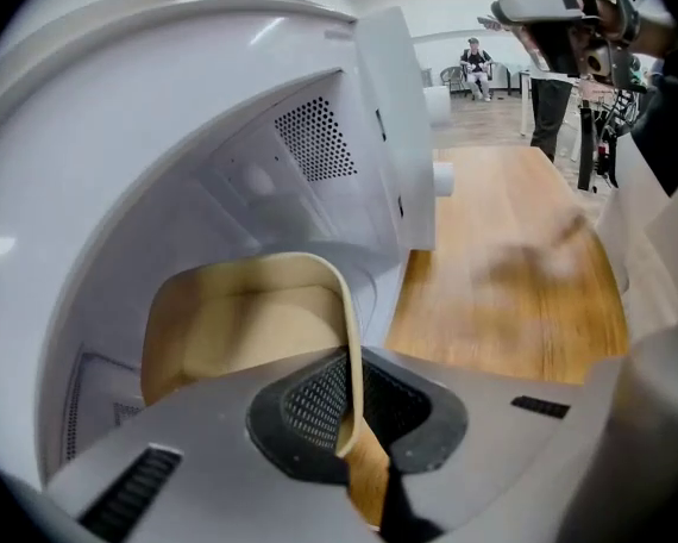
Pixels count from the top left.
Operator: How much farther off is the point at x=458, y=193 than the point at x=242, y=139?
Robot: 12.7 cm behind.
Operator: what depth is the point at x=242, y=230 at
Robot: Estimated at 29.1 cm.
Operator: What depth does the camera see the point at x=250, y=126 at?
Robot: Close to 10.9 cm.
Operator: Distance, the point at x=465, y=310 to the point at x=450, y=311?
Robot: That's roughly 1.8 cm.
